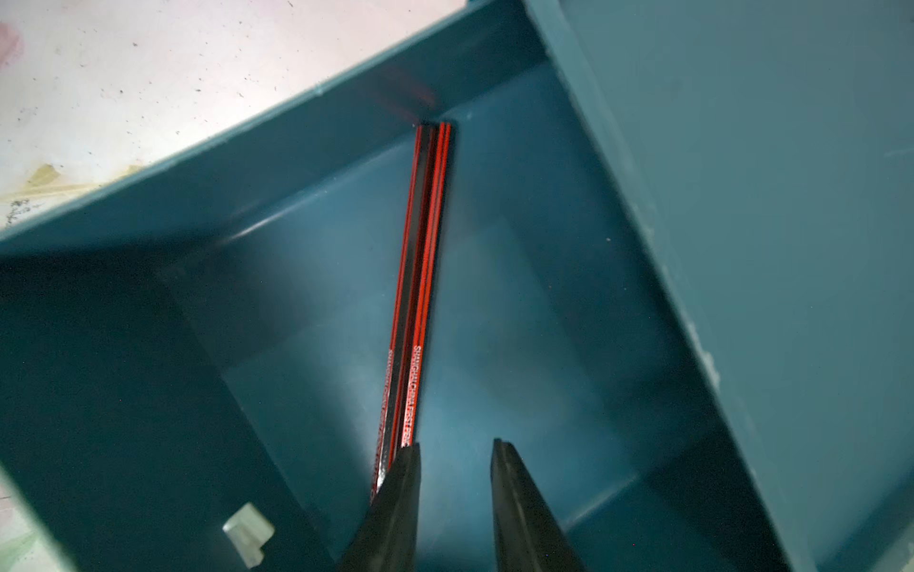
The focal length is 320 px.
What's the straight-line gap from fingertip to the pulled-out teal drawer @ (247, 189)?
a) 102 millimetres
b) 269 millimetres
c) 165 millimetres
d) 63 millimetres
a
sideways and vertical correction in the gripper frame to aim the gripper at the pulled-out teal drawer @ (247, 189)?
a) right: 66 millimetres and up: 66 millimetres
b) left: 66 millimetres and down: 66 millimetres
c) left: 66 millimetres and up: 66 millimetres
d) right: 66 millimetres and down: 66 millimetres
c
